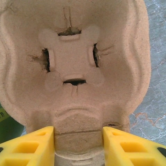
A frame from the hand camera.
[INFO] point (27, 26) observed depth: 4 in.
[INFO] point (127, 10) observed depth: 4 in.
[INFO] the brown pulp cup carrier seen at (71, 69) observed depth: 5 in.
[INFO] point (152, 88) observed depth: 7 in.
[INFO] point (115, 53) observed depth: 4 in.
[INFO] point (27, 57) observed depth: 4 in.
